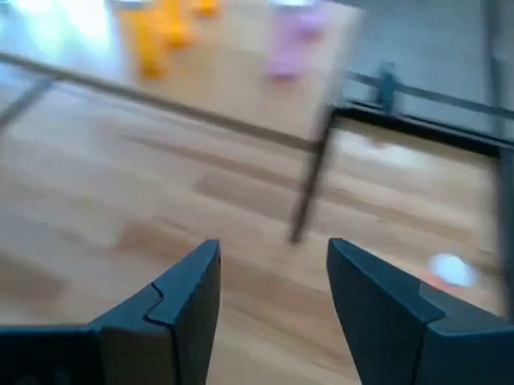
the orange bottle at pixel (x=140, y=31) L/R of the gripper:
left
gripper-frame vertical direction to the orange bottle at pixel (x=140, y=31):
up
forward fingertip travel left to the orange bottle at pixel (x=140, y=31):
17.6 centimetres
